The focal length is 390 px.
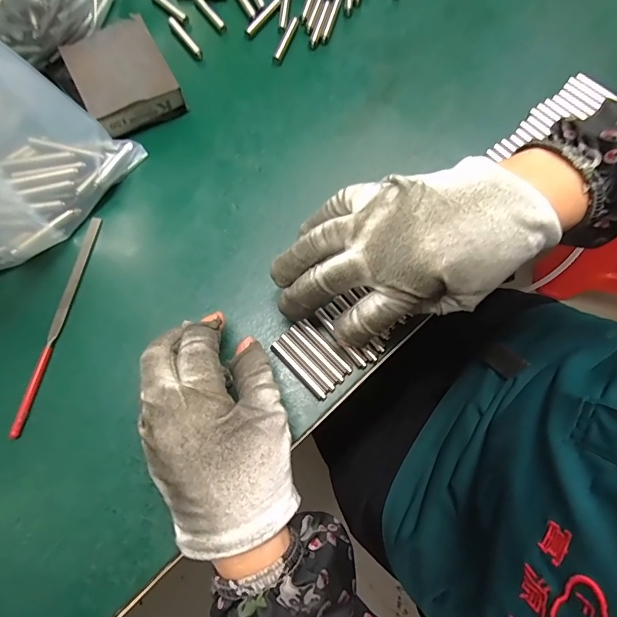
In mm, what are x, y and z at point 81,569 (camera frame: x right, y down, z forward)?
(-129, 148, 226)

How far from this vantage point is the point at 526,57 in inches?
13.30

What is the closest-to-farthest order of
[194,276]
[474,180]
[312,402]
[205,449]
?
[205,449] < [474,180] < [312,402] < [194,276]

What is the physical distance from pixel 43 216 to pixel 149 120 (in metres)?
0.111

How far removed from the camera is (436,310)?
0.748ft

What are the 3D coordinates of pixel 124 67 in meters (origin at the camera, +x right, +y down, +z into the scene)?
(-0.141, -0.185, 0.305)

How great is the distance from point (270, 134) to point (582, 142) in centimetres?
21.2

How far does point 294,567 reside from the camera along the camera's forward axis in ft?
0.643

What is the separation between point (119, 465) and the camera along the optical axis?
0.245 metres

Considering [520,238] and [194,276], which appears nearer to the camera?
[520,238]

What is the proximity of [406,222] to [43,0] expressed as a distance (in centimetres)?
31.8

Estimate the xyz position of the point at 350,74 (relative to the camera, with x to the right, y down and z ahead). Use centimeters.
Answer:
(3.6, -19.9, 33.4)

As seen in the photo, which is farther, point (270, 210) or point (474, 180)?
point (270, 210)

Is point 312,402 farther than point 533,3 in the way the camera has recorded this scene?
No

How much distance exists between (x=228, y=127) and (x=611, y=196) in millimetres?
267

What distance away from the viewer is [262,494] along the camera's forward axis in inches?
7.76

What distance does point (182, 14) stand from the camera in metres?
0.354

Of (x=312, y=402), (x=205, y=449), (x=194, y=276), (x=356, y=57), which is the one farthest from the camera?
(x=356, y=57)

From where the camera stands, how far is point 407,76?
0.334m

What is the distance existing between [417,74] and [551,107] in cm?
11.1

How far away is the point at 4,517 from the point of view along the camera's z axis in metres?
0.239

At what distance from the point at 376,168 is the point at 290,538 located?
0.258 metres

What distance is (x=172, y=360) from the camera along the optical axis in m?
0.218
